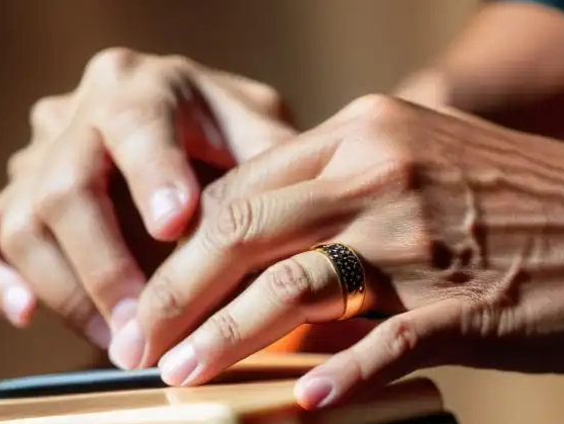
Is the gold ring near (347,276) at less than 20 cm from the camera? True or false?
false
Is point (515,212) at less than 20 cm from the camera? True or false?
false
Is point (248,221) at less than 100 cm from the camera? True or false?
true
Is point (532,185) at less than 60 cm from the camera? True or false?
true
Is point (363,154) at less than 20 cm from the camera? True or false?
false
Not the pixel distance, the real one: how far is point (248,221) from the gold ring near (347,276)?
1.2 in
